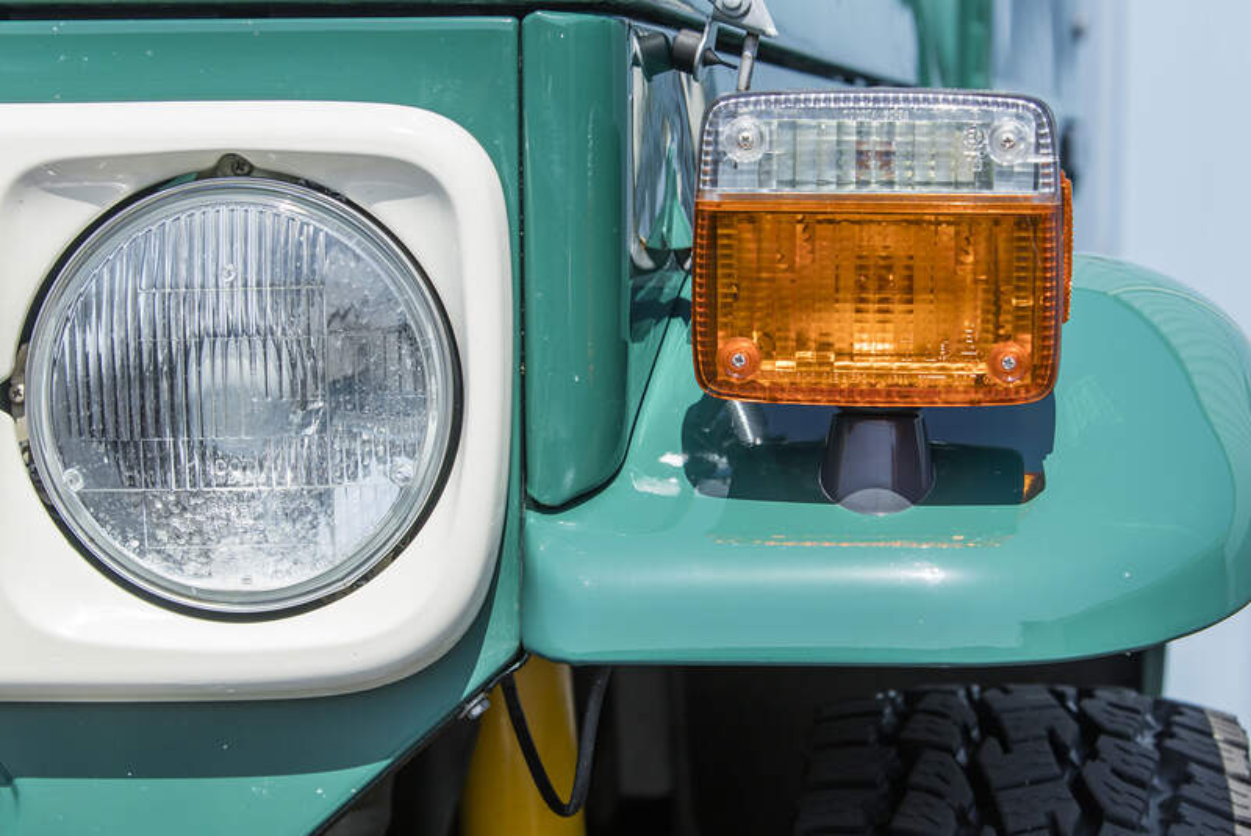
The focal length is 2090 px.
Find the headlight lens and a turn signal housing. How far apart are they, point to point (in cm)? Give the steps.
Headlight lens: at (240, 394), depth ≈ 84.8 cm
Turn signal housing: at (881, 249), depth ≈ 82.4 cm
Offset across the image ≈ 26.4 cm
Depth offset = 84.8 - 82.4 = 2.4 cm
Total distance = sqrt(offset across the image^2 + depth offset^2) = sqrt(26.4^2 + 2.4^2) = 26.5 cm
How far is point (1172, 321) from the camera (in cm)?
93.4
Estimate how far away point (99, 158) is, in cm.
84.4
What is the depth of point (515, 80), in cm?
85.0
